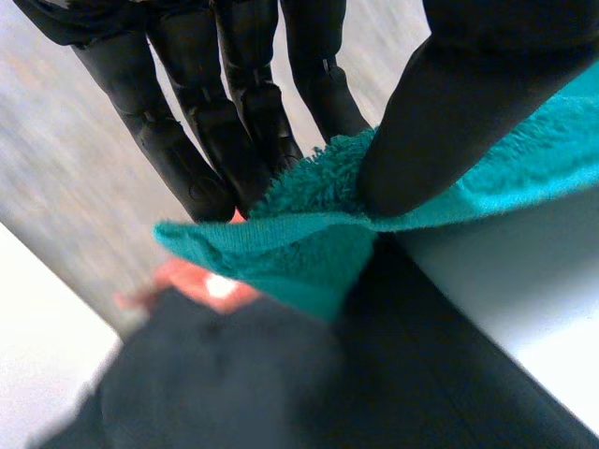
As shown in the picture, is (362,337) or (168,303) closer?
(362,337)

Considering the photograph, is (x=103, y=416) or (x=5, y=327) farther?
(x=5, y=327)

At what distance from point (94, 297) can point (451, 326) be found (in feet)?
1.996

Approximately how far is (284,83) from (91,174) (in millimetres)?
343

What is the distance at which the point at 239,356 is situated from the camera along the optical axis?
0.866 ft

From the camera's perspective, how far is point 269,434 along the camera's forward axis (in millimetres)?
194

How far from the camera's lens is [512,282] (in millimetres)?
214

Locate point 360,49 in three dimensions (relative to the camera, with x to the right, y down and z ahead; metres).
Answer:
(0.103, -0.304, 0.622)

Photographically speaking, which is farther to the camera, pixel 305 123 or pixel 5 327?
pixel 305 123

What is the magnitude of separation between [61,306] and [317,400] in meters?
0.545

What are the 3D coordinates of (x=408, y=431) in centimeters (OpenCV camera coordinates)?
(5.0, 9.5, 16.9)

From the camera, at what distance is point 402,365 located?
201mm

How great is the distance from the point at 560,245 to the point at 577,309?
4.6 centimetres

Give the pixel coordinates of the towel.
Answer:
[525, 179]

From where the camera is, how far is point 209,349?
283 mm

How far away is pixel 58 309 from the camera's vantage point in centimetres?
57.5

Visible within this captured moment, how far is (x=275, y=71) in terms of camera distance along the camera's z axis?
0.601 meters

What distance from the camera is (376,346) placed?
219 millimetres
